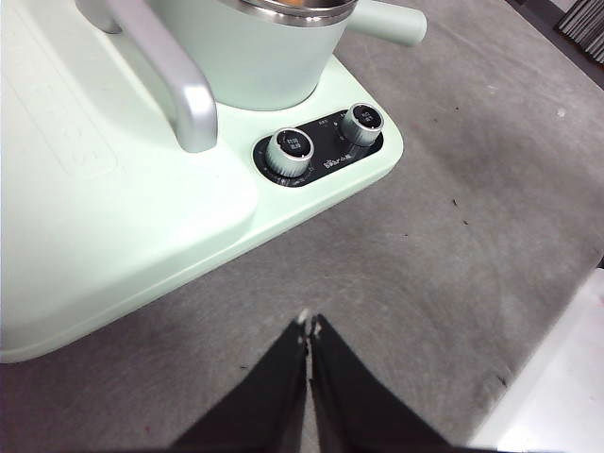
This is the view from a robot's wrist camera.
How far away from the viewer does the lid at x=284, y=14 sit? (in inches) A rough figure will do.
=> 11 inches
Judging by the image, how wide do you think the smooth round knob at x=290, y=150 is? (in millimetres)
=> 32 millimetres
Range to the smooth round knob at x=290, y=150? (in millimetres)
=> 310 millimetres
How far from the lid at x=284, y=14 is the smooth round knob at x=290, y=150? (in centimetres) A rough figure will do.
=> 9 centimetres
